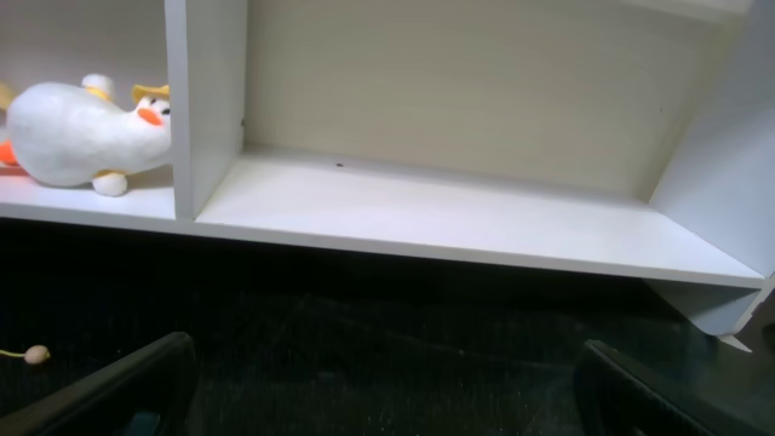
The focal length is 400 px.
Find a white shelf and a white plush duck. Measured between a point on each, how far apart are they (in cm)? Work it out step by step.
White shelf: pixel (460, 212), depth ≈ 38.8 cm
White plush duck: pixel (84, 133), depth ≈ 27.6 cm
Offset in the image plane ≈ 29.0 cm
Depth offset = 38.8 − 27.6 = 11.2 cm
Distance = √(offset in the image plane² + depth offset²) = √(29.0² + 11.2²) = 31.1 cm
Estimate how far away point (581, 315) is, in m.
0.427
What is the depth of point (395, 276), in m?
0.437
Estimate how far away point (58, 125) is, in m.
0.272
